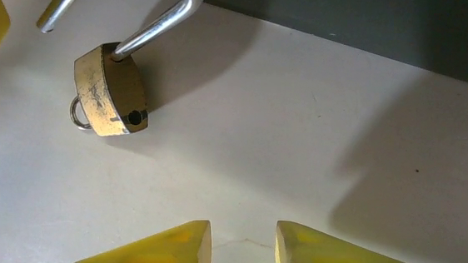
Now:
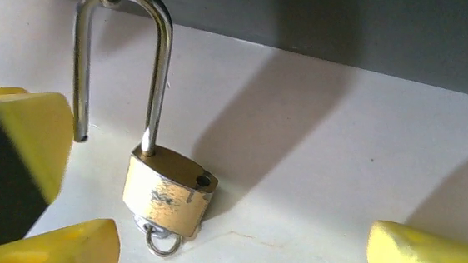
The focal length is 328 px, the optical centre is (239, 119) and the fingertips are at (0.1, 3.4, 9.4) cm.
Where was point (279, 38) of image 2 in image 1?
[319, 23]
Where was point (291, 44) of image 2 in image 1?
[329, 31]
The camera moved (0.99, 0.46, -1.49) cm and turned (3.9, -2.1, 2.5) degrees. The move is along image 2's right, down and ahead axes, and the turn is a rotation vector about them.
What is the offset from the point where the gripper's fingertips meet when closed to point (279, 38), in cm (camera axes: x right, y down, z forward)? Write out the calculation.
In image 1: (319, 23)
Lens distortion: small
Without the rotation = (319, 23) rotated by (-3.9, 2.1, -2.5) degrees = (327, 42)
Shift in x = 327 - 279 = 48 px
Pixels from centre = 327 - 239 = 88 px
Depth = (focal length * move right - pixels from centre * move ahead) / shift = (328 * 0.99 - 88 * (-1.49)) / 48 = (324.72 - (-131.12)) / 48 = 455.84 / 48 = 9.5 cm
Right of the camera = (x - centre x) * depth / focal length = (279 - 239) * 9.5 / 328 = 1.2 cm
Down from the camera = (y - centre y) * depth / focal length = (38 - 119) * 9.5 / 328 = -2.3 cm
From the fingertips = (right, down, depth) - fingertips = (1.2, -2.3, 9.5) - (0.1, 3.4, 9.4) = (1.1, -5.7, 0.1) cm
Is that point where the fingertips would close? no
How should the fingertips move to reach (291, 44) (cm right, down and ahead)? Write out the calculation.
In image 1: (329, 31)
Lens distortion: small
Without the rotation = (329, 31) rotated by (-3.9, 2.1, -2.5) degrees = (337, 50)
Shift in x = 337 - 291 = 46 px
Pixels from centre = 337 - 239 = 98 px
Depth = (focal length * move right - pixels from centre * move ahead) / shift = (328 * 0.99 - 98 * (-1.49)) / 46 = (324.72 - (-146.02)) / 46 = 470.74 / 46 = 10.2 cm
Right of the camera = (x - centre x) * depth / focal length = (291 - 239) * 10.2 / 328 = 1.6 cm
Down from the camera = (y - centre y) * depth / focal length = (44 - 119) * 10.2 / 328 = -2.3 cm
From the fingertips = (right, down, depth) - fingertips = (1.6, -2.3, 10.2) - (0.1, 3.4, 9.4) = (1.5, -5.7, 0.8) cm
Is that point where the fingertips would close? no
